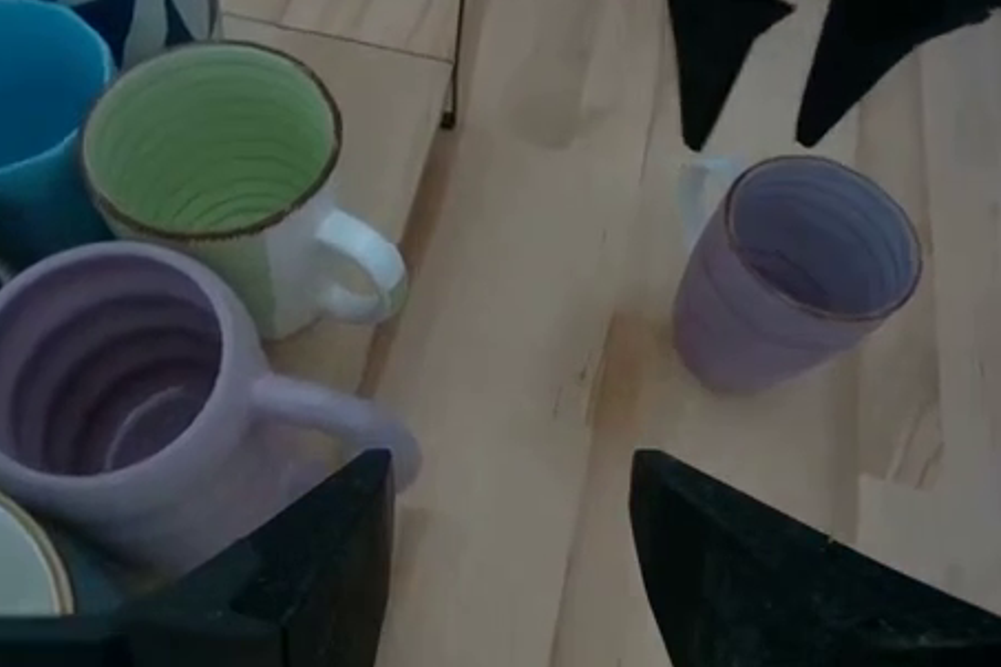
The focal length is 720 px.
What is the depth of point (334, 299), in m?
0.298
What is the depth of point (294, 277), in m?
0.262
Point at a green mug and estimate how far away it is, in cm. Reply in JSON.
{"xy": [215, 146], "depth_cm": 27.2}
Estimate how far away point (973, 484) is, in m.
0.375
